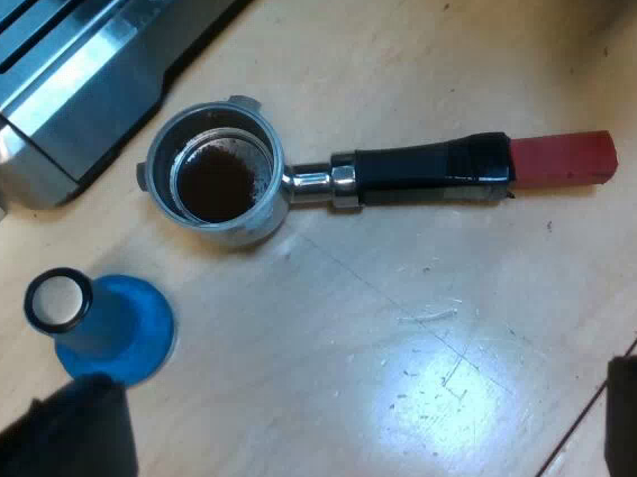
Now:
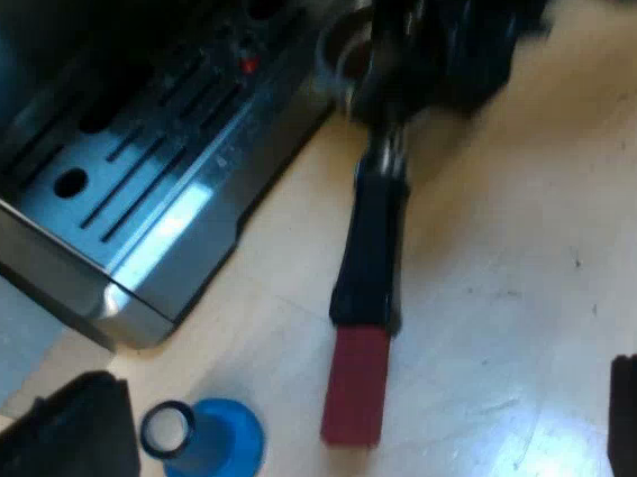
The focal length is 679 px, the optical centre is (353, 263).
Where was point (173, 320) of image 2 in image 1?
[77, 181]
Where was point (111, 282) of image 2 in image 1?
[5, 122]
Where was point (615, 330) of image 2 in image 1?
[567, 250]
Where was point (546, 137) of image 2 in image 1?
[526, 31]
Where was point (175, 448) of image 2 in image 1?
[67, 322]
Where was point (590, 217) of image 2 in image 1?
[560, 126]
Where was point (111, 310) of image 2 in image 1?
[3, 155]
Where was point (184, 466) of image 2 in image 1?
[77, 344]
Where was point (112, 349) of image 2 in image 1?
[5, 207]
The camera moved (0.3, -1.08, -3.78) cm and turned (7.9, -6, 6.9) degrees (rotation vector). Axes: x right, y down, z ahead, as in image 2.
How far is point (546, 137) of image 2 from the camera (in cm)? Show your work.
Match in image 1: (526, 31)
Lens distortion: small
With the camera's turn undone = (526, 31) rotated by (-7.9, 6, -6.9) degrees = (572, 103)
Shift in y = 103 - 137 = -34 px
Pixels from centre = 103 - 263 = -160 px
Depth = (focal length * move down - pixels from centre * move ahead) / shift = (679 * (-1.08) - (-160) * (-3.78)) / (-34) = (-733.32 - 604.8) / (-34) = -1338.12 / (-34) = 39.4 cm
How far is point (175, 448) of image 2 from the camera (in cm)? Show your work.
Match in image 1: (67, 322)
Lens distortion: small
With the camera's turn undone = (67, 322) rotated by (-7.9, 6, -6.9) degrees = (156, 444)
Shift in x = 156 - 175 = -19 px
Pixels from centre = 156 - 353 = -197 px
Depth = (focal length * move right - pixels from centre * move ahead) / shift = (679 * 0.3 - (-197) * (-3.78)) / (-19) = (203.7 - 744.66) / (-19) = -540.96 / (-19) = 28.5 cm
